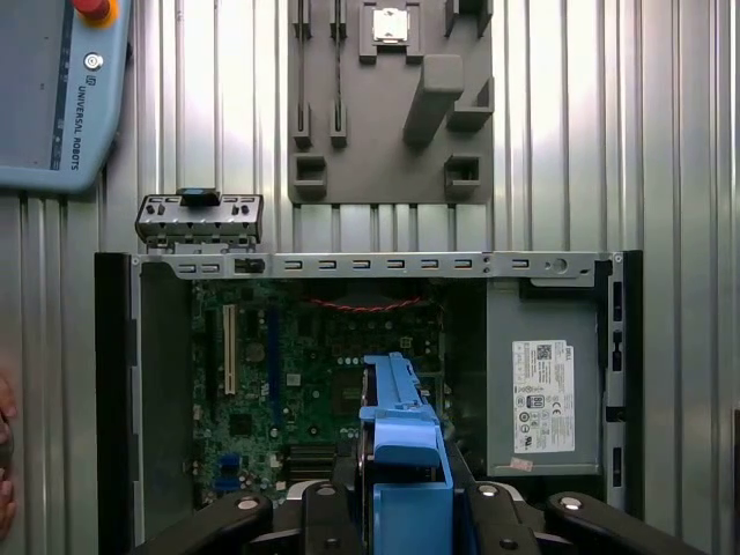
**What depth would a depth sensor at the camera report for the motherboard? Reply in plain English.**
The camera sees the motherboard at a depth of 448 millimetres.

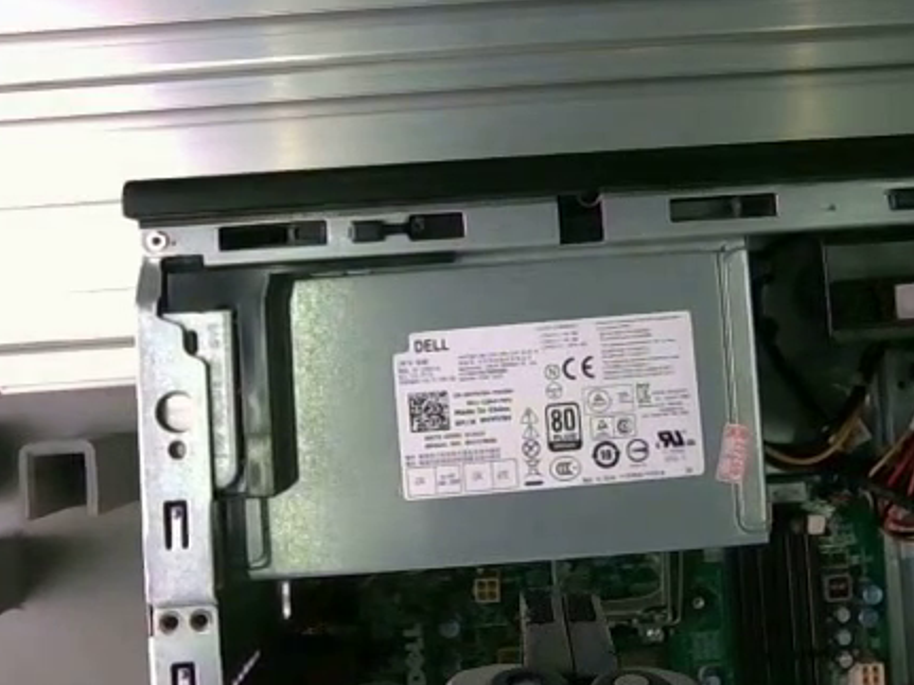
**What depth would a depth sensor at the camera report for the white sticker at 588,401? Reply in plain English.**
The camera sees the white sticker at 588,401 at a depth of 216 millimetres.

